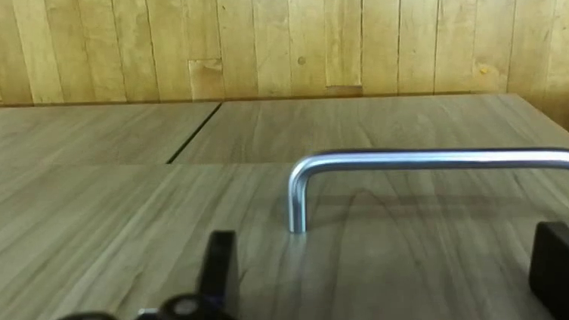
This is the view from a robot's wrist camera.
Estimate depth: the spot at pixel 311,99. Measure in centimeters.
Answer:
92.1 centimeters.
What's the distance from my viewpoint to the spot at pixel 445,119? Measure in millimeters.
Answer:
732 millimeters.
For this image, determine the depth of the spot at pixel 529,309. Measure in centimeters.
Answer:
15.7 centimeters.
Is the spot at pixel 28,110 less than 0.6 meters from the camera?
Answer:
No.
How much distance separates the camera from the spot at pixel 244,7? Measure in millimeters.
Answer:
896 millimeters.
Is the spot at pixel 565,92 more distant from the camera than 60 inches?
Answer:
No.
